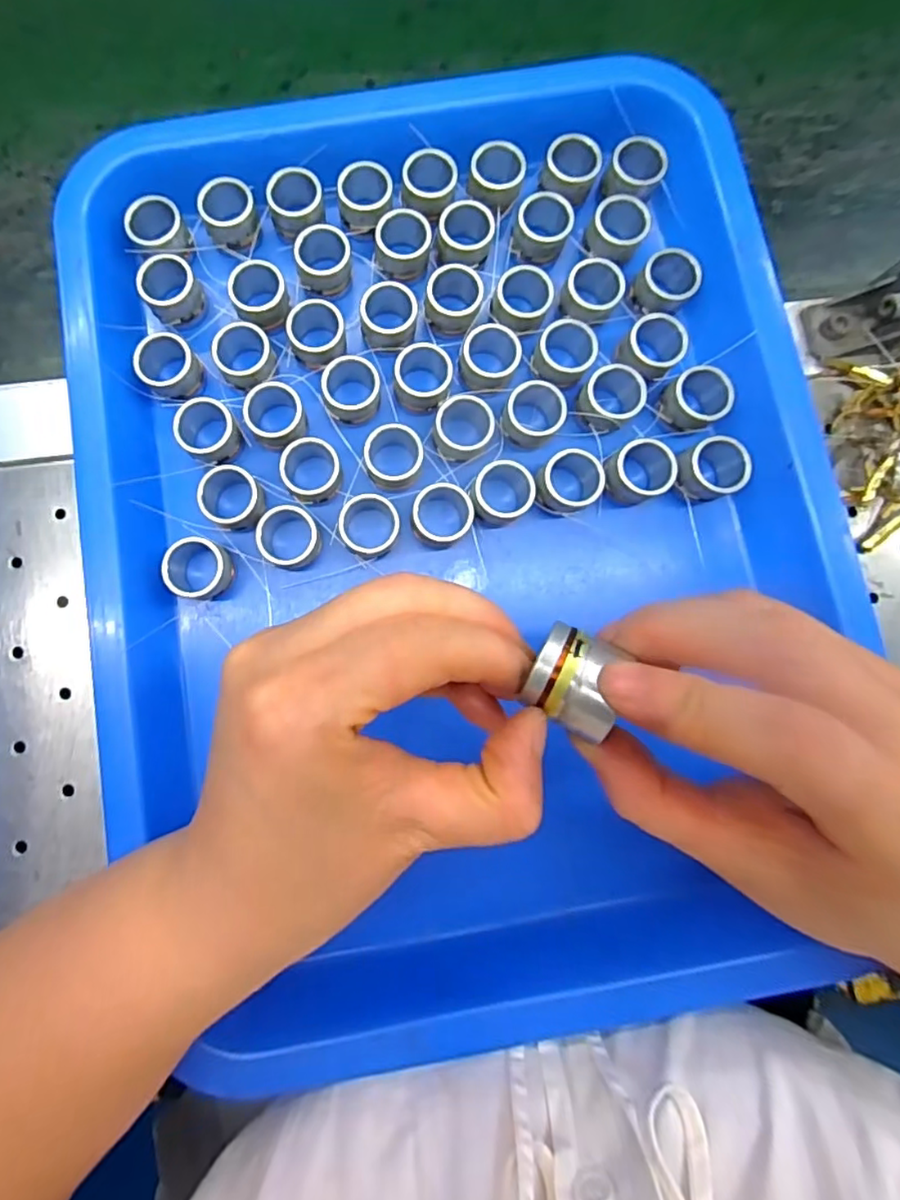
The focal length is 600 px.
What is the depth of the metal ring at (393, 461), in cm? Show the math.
Endpoints: (393, 423), (393, 490)
Actual span ≈ 2.9 cm
Span in the image = 490 - 423 = 67 px
Depth = focal length · actual span / span in the image = 600 · 2.9 / 67 = 26.0 cm
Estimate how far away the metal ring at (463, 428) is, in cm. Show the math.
Endpoints: (463, 393), (463, 462)
Actual span ≈ 2.9 cm
Span in the image = 462 - 393 = 69 px
Depth = focal length · actual span / span in the image = 600 · 2.9 / 69 = 25.2 cm
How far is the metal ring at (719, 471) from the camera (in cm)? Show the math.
Endpoints: (678, 467), (752, 467)
Actual span ≈ 3.2 cm
Span in the image = 752 - 678 = 74 px
Depth = focal length · actual span / span in the image = 600 · 3.2 / 74 = 25.9 cm
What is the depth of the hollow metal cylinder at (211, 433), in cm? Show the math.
Endpoints: (172, 431), (240, 431)
Actual span ≈ 3.0 cm
Span in the image = 240 - 172 = 68 px
Depth = focal length · actual span / span in the image = 600 · 3.0 / 68 = 26.5 cm
